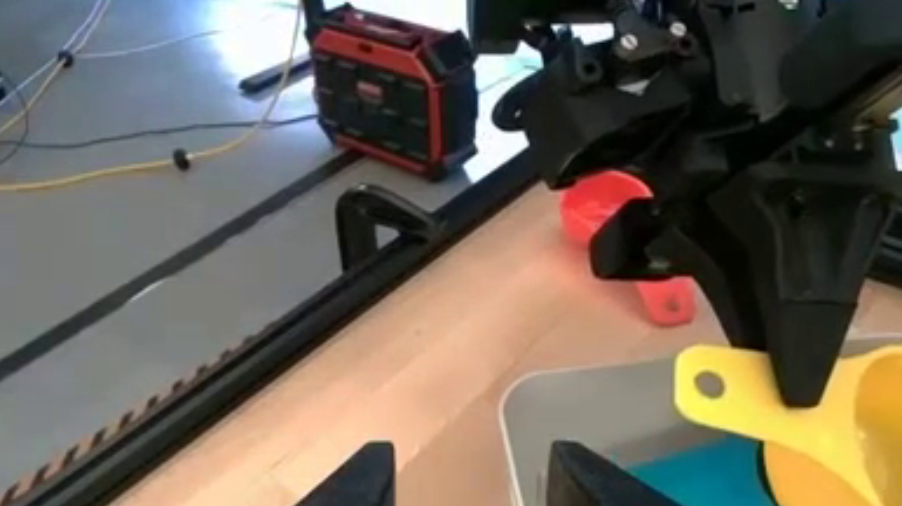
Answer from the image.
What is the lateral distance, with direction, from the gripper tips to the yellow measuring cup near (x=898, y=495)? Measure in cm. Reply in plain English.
Looks like 17.8 centimetres right.
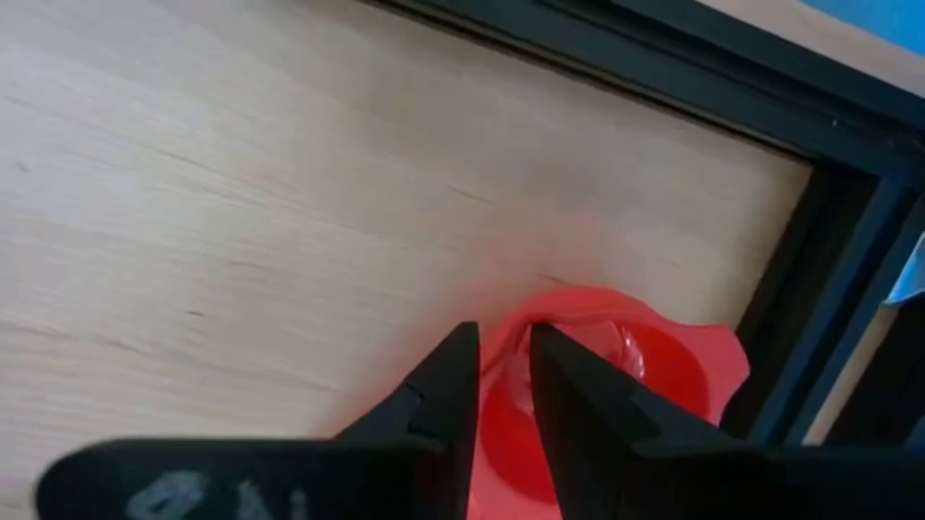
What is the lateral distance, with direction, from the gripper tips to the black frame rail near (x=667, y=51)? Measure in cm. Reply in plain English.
Looks like 3.7 centimetres right.
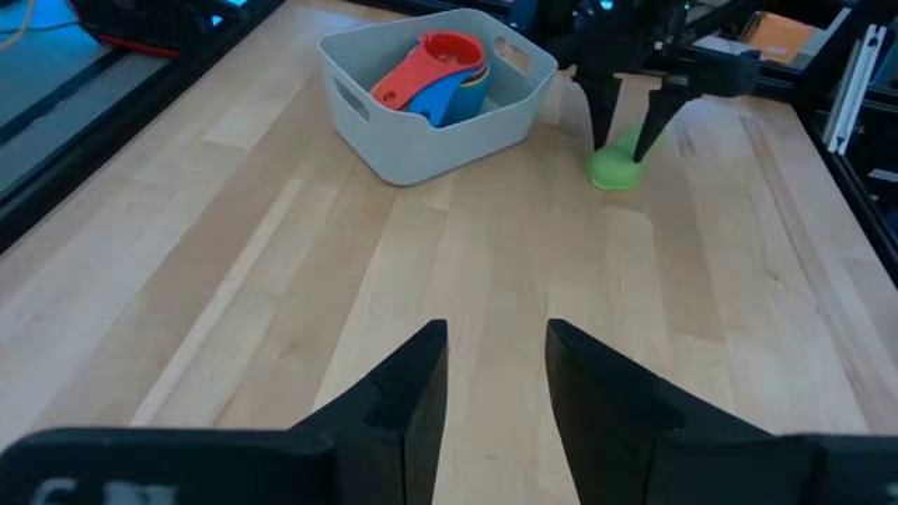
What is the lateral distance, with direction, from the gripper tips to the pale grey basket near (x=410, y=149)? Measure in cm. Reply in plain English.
Looks like 4.7 centimetres left.
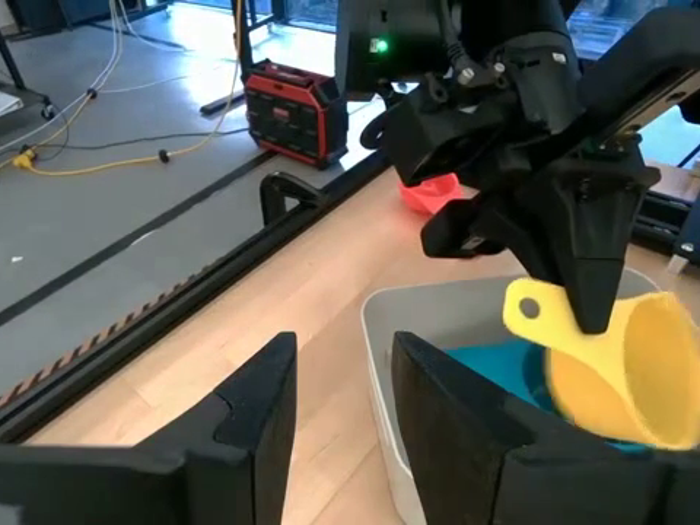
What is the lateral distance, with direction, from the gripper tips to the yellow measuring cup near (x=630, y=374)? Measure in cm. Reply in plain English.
Looks like 16.3 centimetres right.
